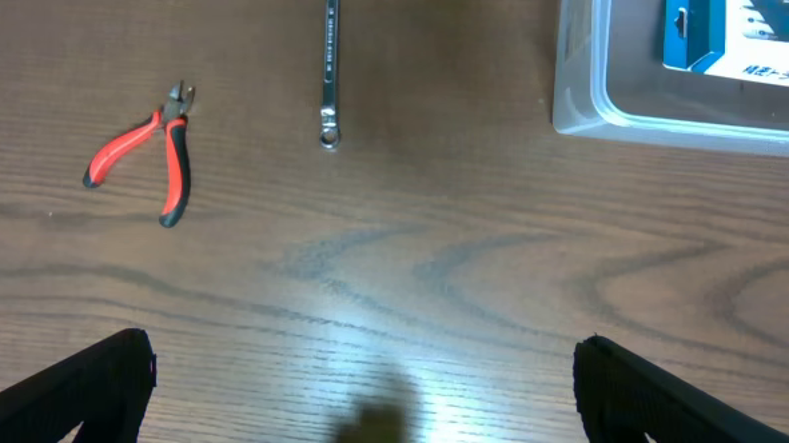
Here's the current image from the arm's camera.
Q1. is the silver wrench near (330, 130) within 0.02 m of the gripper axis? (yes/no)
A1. No

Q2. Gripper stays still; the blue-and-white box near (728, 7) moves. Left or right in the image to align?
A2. Left

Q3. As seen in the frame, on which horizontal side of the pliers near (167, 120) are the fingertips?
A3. Right

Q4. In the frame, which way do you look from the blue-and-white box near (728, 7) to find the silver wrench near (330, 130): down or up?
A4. Down

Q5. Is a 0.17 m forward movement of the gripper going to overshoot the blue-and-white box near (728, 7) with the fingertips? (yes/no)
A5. No

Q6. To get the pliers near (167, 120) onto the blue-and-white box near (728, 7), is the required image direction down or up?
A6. Up

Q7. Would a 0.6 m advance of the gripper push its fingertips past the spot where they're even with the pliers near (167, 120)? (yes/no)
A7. Yes

